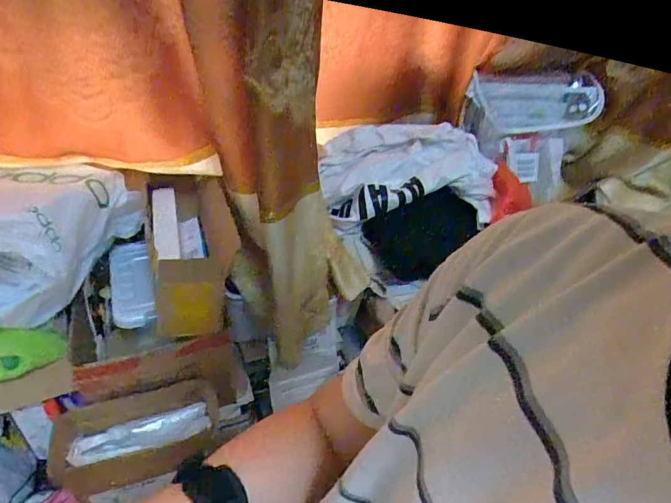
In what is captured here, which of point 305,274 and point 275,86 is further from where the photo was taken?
point 305,274

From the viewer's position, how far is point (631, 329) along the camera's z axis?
0.176 m

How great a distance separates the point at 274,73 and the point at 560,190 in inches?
30.60

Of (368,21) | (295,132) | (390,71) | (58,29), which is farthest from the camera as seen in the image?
(390,71)

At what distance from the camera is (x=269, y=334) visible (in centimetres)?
78.6

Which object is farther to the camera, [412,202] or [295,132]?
[412,202]

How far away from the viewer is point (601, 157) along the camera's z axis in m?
1.020

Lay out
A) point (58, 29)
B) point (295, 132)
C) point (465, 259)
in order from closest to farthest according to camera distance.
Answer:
point (465, 259)
point (58, 29)
point (295, 132)

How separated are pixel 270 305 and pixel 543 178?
62.7 cm

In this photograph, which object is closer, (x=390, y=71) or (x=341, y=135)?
(x=341, y=135)

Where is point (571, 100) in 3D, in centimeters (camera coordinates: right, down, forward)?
(46.8, -29.9, 93.3)

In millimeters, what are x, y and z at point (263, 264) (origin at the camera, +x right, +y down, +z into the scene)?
(-113, 20, 736)

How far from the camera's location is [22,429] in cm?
70.2

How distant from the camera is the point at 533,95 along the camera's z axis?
2.985ft

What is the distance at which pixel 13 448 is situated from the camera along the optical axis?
692 millimetres

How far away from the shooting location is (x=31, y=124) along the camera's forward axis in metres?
0.615

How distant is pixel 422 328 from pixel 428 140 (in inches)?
23.50

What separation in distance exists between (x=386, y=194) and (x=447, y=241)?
0.142 meters

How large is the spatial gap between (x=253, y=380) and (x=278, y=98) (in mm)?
459

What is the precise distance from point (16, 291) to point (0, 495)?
32.3cm

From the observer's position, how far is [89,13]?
46.6 cm

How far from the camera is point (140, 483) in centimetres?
60.4

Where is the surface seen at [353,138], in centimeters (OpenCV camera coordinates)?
(3.2, -19.9, 82.6)
